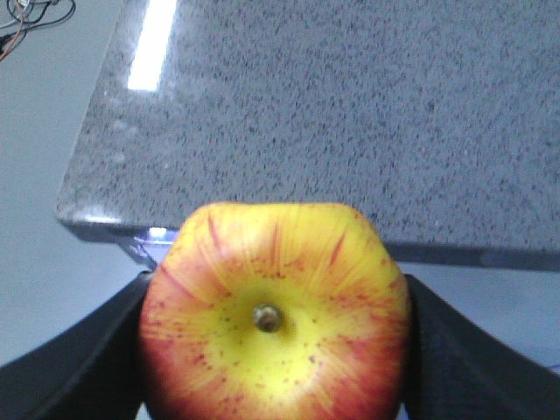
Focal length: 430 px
**What's farther from the viewpoint: the point at (25, 240) or the point at (377, 136)?**
point at (25, 240)

**how much deeper in the frame is the point at (3, 56) than the point at (241, 29)
(in mm) Number only.**
1140

**What depth would a depth sensor at the camera report for the point at (255, 265), in mm? Number only.**
91

**How far apart are the point at (268, 216) and the point at (377, 136) in real space, point to point, in mm? Number only.**
236

**Depth check: which is nearer the camera, the point at (251, 75) or the point at (268, 216)?**
point at (268, 216)

